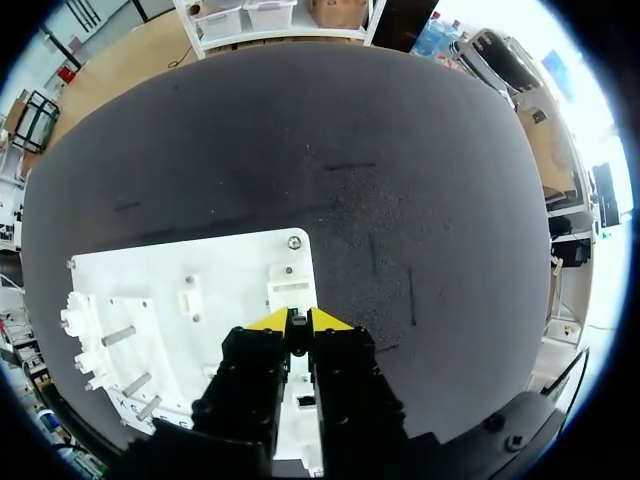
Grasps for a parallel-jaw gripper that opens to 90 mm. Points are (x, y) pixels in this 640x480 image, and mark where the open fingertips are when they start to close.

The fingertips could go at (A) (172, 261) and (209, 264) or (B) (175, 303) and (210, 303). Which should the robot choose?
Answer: B

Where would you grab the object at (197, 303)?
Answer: [[174, 298], [211, 302]]

